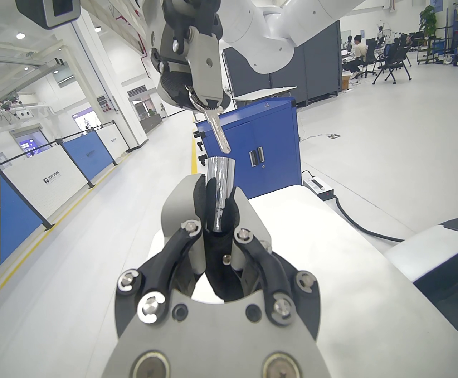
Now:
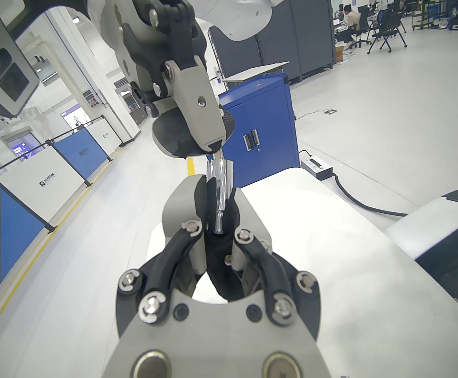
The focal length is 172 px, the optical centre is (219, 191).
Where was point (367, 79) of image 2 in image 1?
[371, 108]
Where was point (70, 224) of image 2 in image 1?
[68, 223]
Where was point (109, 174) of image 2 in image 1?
[113, 178]
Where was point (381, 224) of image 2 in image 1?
[379, 247]
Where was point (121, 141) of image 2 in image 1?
[128, 147]
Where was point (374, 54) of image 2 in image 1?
[379, 85]
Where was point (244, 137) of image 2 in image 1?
[250, 154]
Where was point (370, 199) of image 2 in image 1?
[369, 223]
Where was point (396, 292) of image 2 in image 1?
[391, 310]
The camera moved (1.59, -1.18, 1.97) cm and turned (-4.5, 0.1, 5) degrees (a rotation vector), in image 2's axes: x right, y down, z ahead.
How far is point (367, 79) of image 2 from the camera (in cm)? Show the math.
In image 1: (371, 108)
Lens distortion: too large to triangulate
Depth ≈ 256.9 cm
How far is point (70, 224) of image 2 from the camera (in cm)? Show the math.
In image 1: (68, 223)
Lens distortion: too large to triangulate
Depth ≈ 258.8 cm
